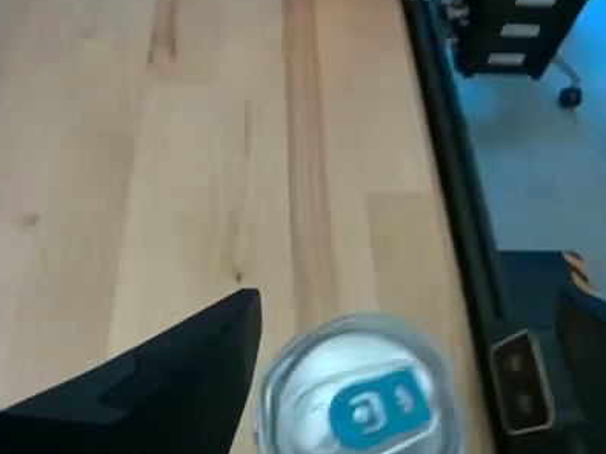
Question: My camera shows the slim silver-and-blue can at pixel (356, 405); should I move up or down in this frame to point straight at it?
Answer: down

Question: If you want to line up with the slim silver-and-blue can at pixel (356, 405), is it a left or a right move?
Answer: left

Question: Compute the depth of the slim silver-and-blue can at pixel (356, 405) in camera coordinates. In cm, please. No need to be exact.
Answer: 12 centimetres

